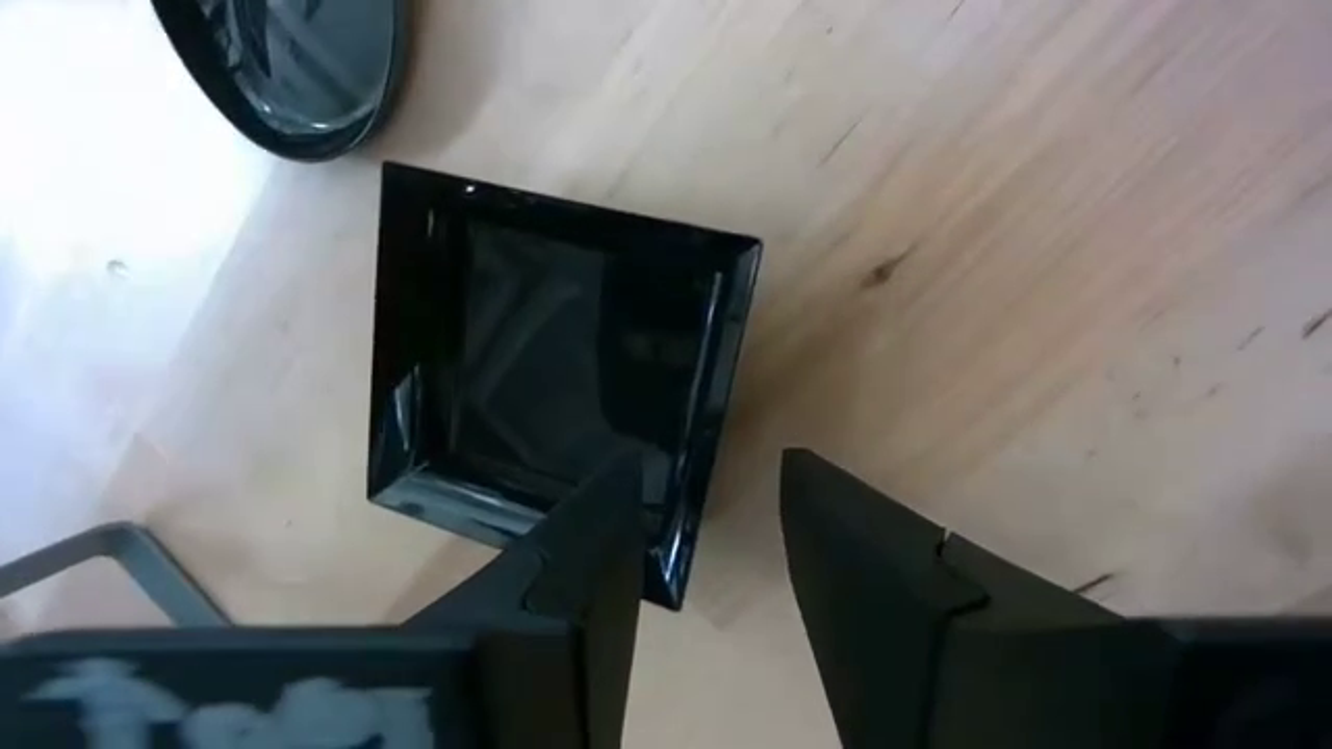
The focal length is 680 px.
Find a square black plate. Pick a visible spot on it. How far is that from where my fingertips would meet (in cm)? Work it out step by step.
Where the fingertips would meet: pixel (727, 482), depth ≈ 10.9 cm
Square black plate: pixel (562, 308), depth ≈ 11.5 cm
Forward = object depth - fingertip depth = 11.5 - 10.9 = 0.6 cm
Right of the fingertips ≈ -2.7 cm
Down from the fingertips ≈ -2.8 cm
Total distance = sqrt(forward^2 + right^2 + down^2) = sqrt(0.6^2 + (-2.7)^2 + (-2.8)^2) = 3.9 cm
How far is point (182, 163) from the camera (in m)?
0.138
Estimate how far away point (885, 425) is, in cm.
11.0
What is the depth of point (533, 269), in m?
0.115
